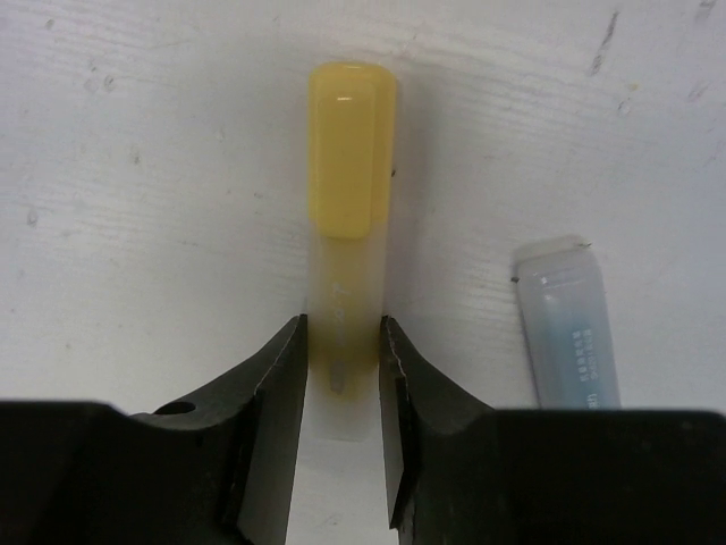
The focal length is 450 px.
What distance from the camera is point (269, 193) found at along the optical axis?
0.456ft

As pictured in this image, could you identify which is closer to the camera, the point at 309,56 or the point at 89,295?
the point at 309,56

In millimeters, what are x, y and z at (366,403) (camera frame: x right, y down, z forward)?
(1, 42, 150)

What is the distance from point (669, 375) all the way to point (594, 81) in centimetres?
9.6

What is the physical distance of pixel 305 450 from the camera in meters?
0.17

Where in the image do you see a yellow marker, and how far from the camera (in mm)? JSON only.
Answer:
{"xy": [351, 148], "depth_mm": 116}

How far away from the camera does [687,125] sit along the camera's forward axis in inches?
4.72

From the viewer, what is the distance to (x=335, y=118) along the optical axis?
0.372 feet

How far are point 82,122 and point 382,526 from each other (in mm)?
182

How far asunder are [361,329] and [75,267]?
0.10m

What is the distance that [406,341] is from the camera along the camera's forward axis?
0.391 ft

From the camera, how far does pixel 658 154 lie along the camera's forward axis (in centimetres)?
12.3

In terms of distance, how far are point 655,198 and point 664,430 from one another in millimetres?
118

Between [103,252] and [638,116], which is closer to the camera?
[638,116]

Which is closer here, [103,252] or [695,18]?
[695,18]

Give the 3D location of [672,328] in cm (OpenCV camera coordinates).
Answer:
(9.7, 1.6, 13.9)

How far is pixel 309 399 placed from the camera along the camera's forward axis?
147mm

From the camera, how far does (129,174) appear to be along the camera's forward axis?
142 millimetres
